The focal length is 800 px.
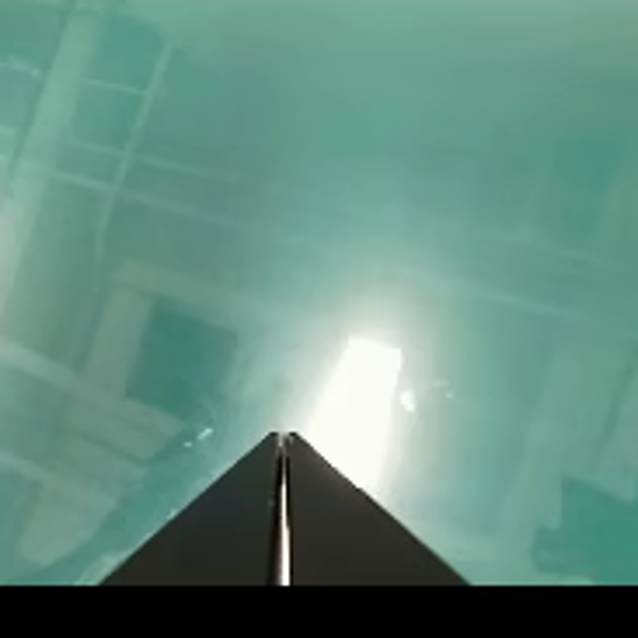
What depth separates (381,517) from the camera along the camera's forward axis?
0.13 m

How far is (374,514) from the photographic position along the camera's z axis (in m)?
0.13

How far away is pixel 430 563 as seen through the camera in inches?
4.49

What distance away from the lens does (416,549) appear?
118 mm

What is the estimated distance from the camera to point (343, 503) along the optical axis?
0.432 ft

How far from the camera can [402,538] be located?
121 millimetres

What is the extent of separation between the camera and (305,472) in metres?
0.14
